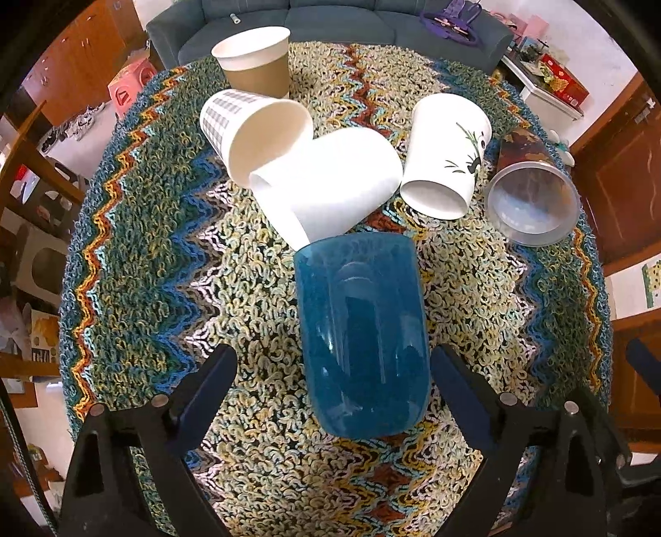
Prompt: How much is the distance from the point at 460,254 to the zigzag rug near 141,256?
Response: ~26.0 centimeters

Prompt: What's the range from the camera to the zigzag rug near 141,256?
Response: ~16.6 centimeters

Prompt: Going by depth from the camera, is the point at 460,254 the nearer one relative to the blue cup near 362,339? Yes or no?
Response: no

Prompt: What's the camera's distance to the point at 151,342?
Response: ~15.2 centimeters

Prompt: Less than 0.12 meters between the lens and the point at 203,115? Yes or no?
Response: no

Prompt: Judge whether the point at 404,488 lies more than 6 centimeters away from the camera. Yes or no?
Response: yes

